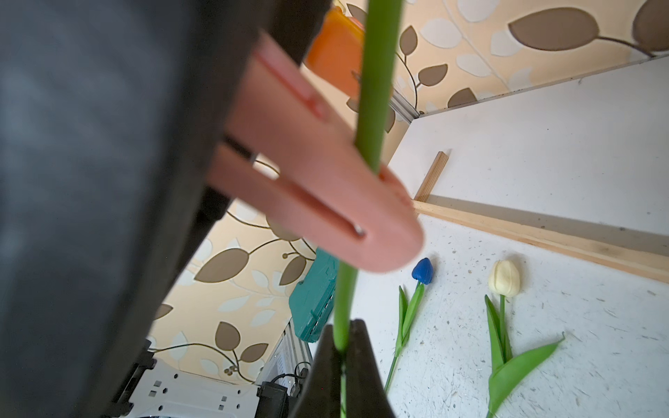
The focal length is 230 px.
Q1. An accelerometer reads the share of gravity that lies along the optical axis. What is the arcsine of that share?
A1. 22°

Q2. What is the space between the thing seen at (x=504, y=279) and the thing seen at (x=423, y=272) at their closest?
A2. 10.6 centimeters

